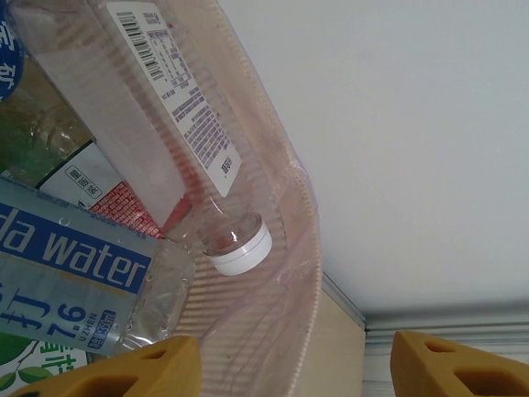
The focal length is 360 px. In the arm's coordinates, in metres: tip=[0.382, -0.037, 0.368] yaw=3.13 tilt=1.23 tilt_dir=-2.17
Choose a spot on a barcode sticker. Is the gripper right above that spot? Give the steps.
Barcode sticker: pixel (141, 25)
Going straight down, the gripper lands at: (58, 361)
Offset right in the picture ≈ -0.031 m, ignoring height (the point only appears right of the landing spot because of the viewpoint)
Offset up in the picture ≈ 0.141 m
Picture right, in the arm's axes = (cos(yaw), sin(yaw)) = (cos(3.13), sin(3.13)) = (-1.000, 0.012)
Picture up, in the arm's axes = (-sin(yaw), cos(yaw)) = (-0.012, -1.000)
Move = offset right · picture right + offset up · picture up = -0.031 · (-1.000, 0.012) + 0.141 · (-0.012, -1.000) = (0.029, -0.141) m
Target = tip + move = (0.382, -0.037) + (0.029, -0.141) = (0.411, -0.178) m
Distance to move = √(0.029² + (-0.141)²) = 0.144 m
Lined up (within 0.02 m)? 0.144 ≥ 0.02, so no
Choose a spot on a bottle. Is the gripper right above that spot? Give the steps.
Bottle: pixel (93, 284)
Going straight down, the gripper lands at: (58, 361)
Offset right in the picture ≈ -0.008 m, ignoring height (the point only appears right of the landing spot because of the viewpoint)
Offset up in the picture ≈ 0.028 m
Picture right, in the arm's axes = (cos(yaw), sin(yaw)) = (cos(3.13), sin(3.13)) = (-1.000, 0.012)
Picture up, in the arm's axes = (-sin(yaw), cos(yaw)) = (-0.012, -1.000)
Move = offset right · picture right + offset up · picture up = -0.008 · (-1.000, 0.012) + 0.028 · (-0.012, -1.000) = (0.008, -0.028) m
Target = tip + move = (0.382, -0.037) + (0.008, -0.028) = (0.390, -0.065) m
Distance to move = √(0.008² + (-0.028)²) = 0.029 m
Lined up (within 0.02 m)? 0.029 ≥ 0.02, so no
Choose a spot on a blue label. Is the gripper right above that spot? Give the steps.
Blue label: pixel (39, 240)
Going straight down, the gripper lands at: (58, 361)
Offset right in the picture ≈ -0.029 m
Offset up in the picture ≈ 0.042 m
Picture right, in the arm's axes = (cos(yaw), sin(yaw)) = (cos(3.13), sin(3.13)) = (-1.000, 0.012)
Picture up, in the arm's axes = (-sin(yaw), cos(yaw)) = (-0.012, -1.000)
Move = offset right · picture right + offset up · picture up = -0.029 · (-1.000, 0.012) + 0.042 · (-0.012, -1.000) = (0.028, -0.042) m
Target = tip + move = (0.382, -0.037) + (0.028, -0.042) = (0.410, -0.079) m
Distance to move = √(0.028² + (-0.042)²) = 0.050 m
Lined up (within 0.02 m)? 0.050 ≥ 0.02, so no
